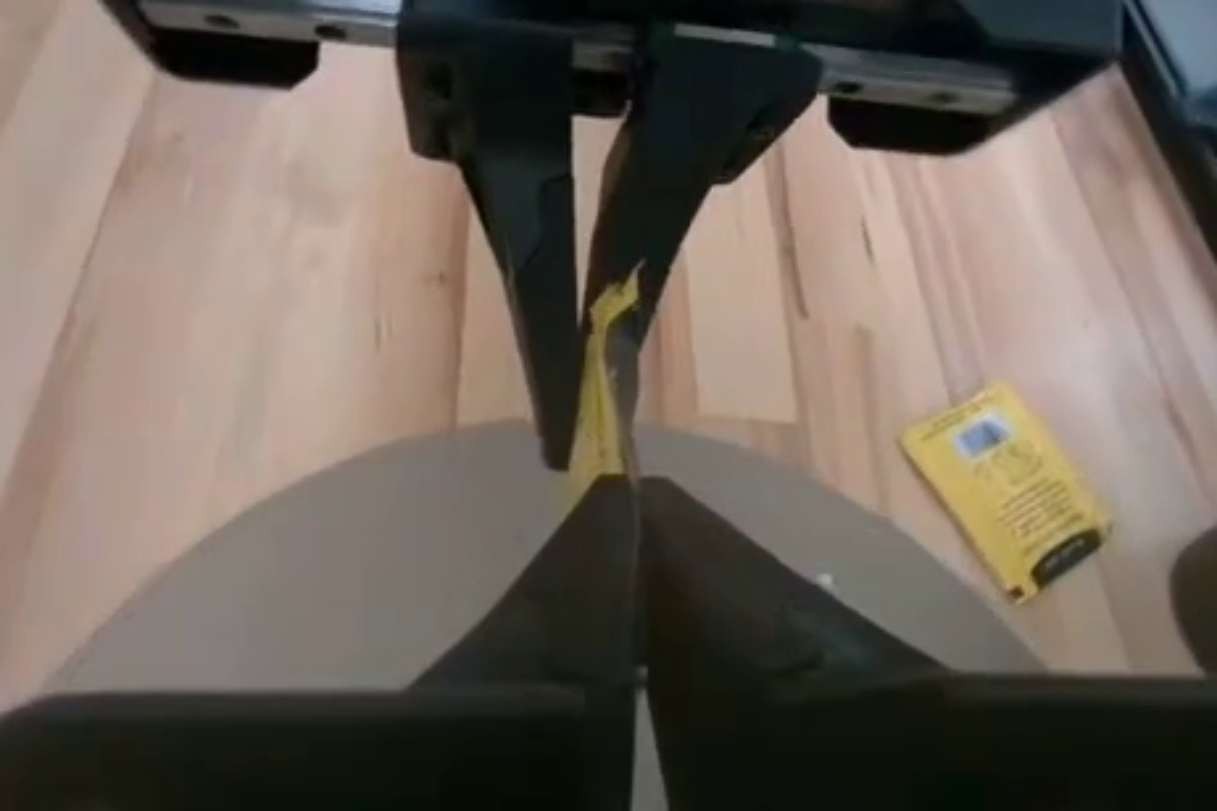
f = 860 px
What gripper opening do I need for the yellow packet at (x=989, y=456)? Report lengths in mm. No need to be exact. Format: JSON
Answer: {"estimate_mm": 72}
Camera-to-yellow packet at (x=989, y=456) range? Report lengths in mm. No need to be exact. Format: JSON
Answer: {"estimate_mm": 341}
